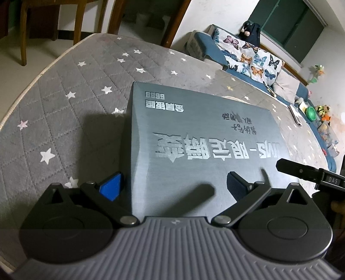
Does the grey box at (194, 138) fall at a range of less than 40 centimeters from the camera?
Options: Yes | No
Yes

Does the surface at (56, 131) fall at a range of less than 40 centimeters from the camera?
Options: Yes | No
Yes

Does the surface at (115, 73) fall at a range of less than 83 centimeters from the camera?
Options: Yes | No
Yes

Does the surface at (311, 96) fall at a range of less than 500 centimeters from the camera?
Options: Yes | No
Yes

